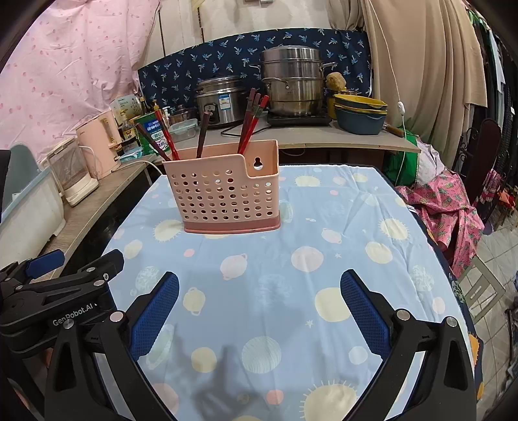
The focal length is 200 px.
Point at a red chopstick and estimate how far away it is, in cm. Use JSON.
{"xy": [247, 139], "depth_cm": 29.8}
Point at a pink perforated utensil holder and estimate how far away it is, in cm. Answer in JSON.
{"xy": [225, 192], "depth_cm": 31.0}
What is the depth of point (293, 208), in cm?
39.8
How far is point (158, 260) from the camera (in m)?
0.318
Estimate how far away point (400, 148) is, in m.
0.592
